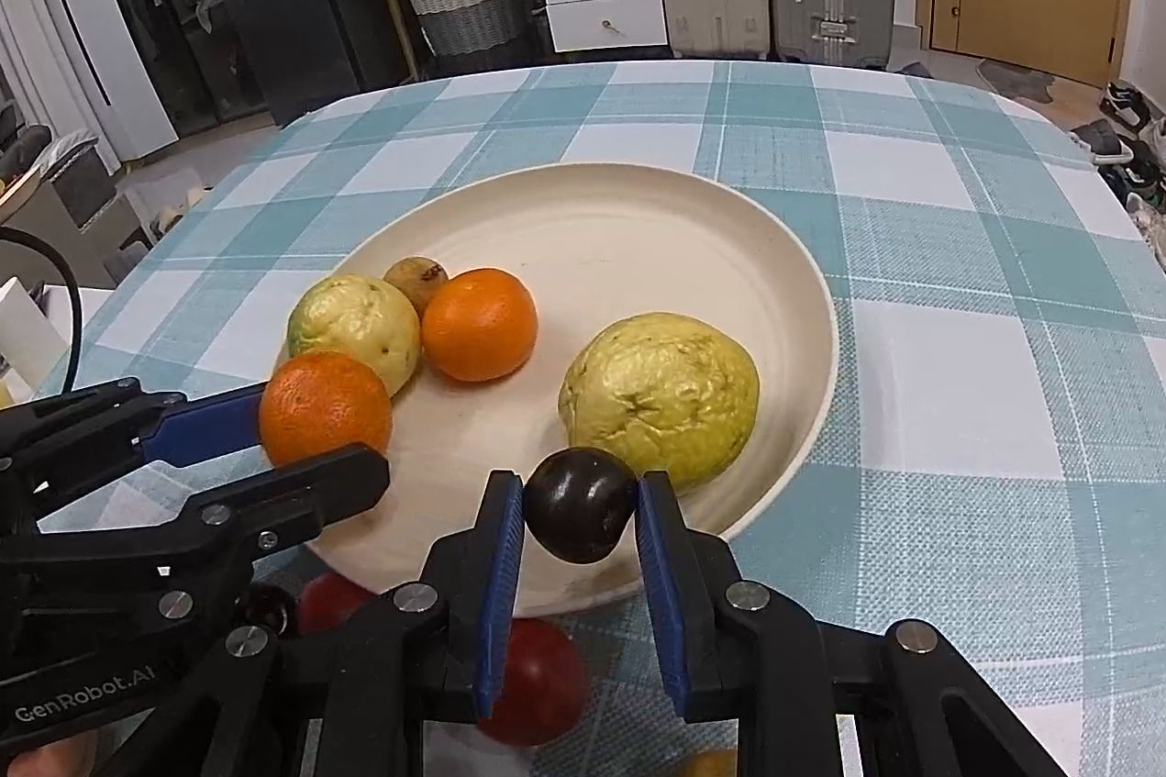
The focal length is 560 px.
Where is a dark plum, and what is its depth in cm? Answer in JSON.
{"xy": [580, 505], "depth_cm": 11.1}
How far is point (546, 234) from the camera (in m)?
0.246
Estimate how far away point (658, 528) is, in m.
0.096
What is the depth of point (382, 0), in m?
1.808
